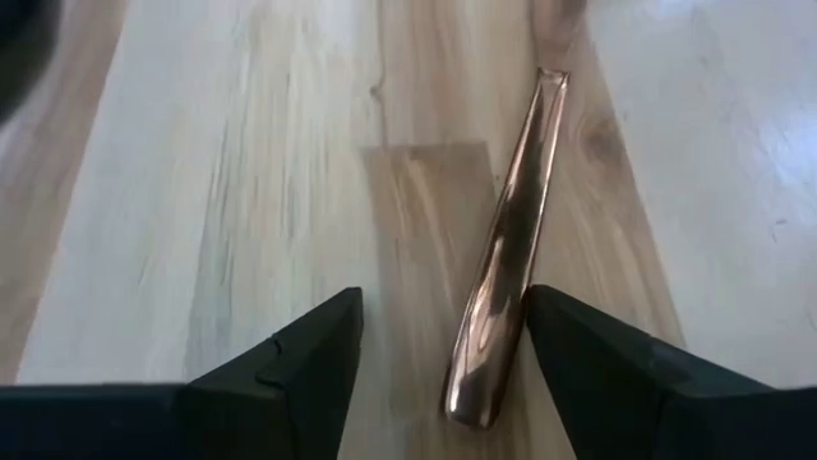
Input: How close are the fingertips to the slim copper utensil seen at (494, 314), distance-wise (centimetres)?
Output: 1.2 cm.
